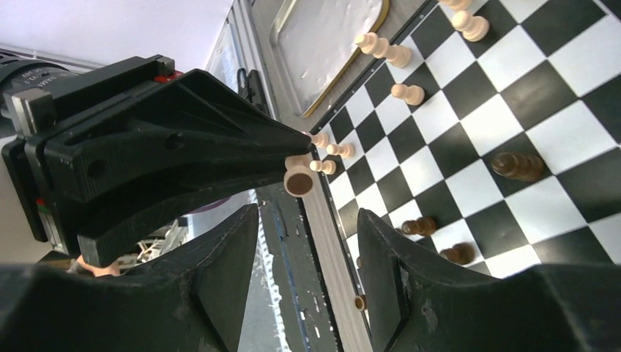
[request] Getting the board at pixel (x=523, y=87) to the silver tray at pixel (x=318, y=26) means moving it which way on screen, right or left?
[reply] left
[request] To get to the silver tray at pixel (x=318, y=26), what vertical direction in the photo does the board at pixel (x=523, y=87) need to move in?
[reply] up
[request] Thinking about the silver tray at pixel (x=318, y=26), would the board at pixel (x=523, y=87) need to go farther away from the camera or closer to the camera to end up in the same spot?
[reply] farther
